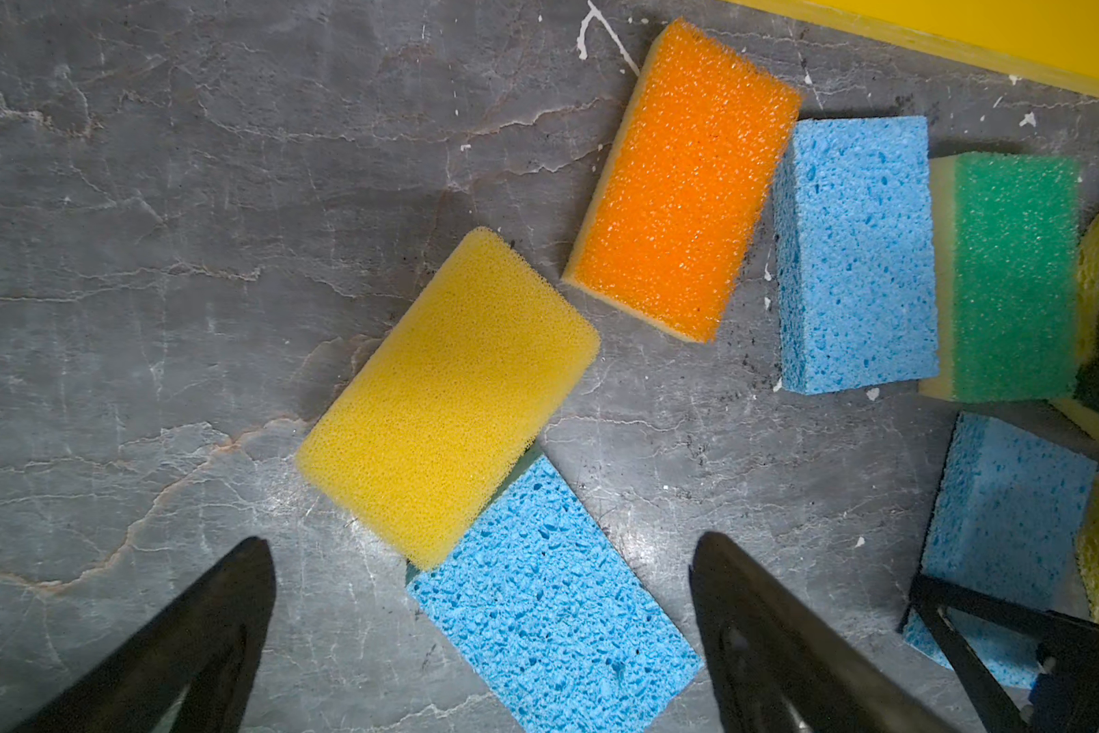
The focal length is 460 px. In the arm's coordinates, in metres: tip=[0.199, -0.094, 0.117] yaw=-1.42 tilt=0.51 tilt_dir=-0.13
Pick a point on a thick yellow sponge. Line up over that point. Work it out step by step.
Thick yellow sponge: pixel (415, 444)
Spot straight below the gripper: (446, 452)
Gap right in the picture ≈ -0.013 m
Gap up in the picture ≈ 0.004 m
Picture right, in the arm's axes = (cos(yaw), sin(yaw)) = (cos(-1.42), sin(-1.42)) = (0.150, -0.989)
Picture up, in the arm's axes = (-sin(yaw), cos(yaw)) = (0.989, 0.150)
Move = gap right × picture right + gap up × picture up = -0.013 × (0.150, -0.989) + 0.004 × (0.989, 0.150) = (0.002, 0.013) m
Target = tip + move = (0.199, -0.094) + (0.002, 0.013) = (0.201, -0.081) m
Distance to move = √(0.002² + 0.013²) = 0.013 m
Lined up before moving (within 0.02 m)? 0.013 < 0.02, so yes
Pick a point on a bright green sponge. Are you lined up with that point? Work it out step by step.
Bright green sponge: pixel (1002, 200)
Spot straight below the gripper: (446, 452)
Gap right in the picture ≈ 0.271 m
Gap up in the picture ≈ 0.102 m
Picture right, in the arm's axes = (cos(yaw), sin(yaw)) = (cos(-1.42), sin(-1.42)) = (0.150, -0.989)
Picture up, in the arm's axes = (-sin(yaw), cos(yaw)) = (0.989, 0.150)
Move = gap right × picture right + gap up × picture up = 0.271 × (0.150, -0.989) + 0.102 × (0.989, 0.150) = (0.142, -0.253) m
Target = tip + move = (0.199, -0.094) + (0.142, -0.253) = (0.341, -0.347) m
Distance to move = √(0.142² + (-0.253)²) = 0.290 m
Lined up (within 0.02 m)? 0.290 ≥ 0.02, so no
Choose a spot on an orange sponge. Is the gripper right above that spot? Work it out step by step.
Orange sponge: pixel (711, 114)
Spot straight below the gripper: (446, 452)
Gap right in the picture ≈ 0.115 m
Gap up in the picture ≈ 0.131 m
Picture right, in the arm's axes = (cos(yaw), sin(yaw)) = (cos(-1.42), sin(-1.42)) = (0.150, -0.989)
Picture up, in the arm's axes = (-sin(yaw), cos(yaw)) = (0.989, 0.150)
Move = gap right × picture right + gap up × picture up = 0.115 × (0.150, -0.989) + 0.131 × (0.989, 0.150) = (0.147, -0.094) m
Target = tip + move = (0.199, -0.094) + (0.147, -0.094) = (0.346, -0.188) m
Distance to move = √(0.147² + (-0.094)²) = 0.174 m
Lined up (within 0.02 m)? 0.174 ≥ 0.02, so no
